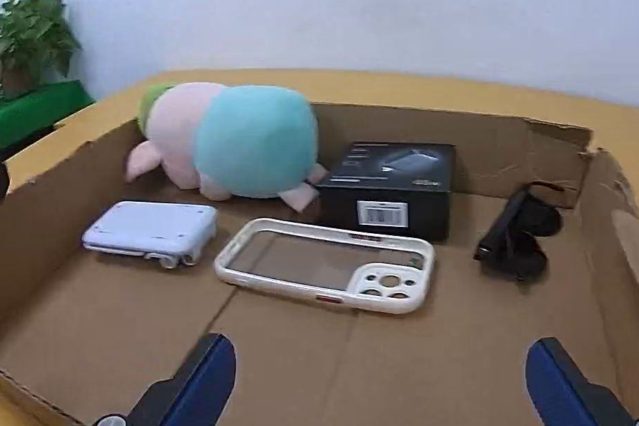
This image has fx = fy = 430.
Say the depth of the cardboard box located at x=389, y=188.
311 millimetres
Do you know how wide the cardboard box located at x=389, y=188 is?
98 millimetres
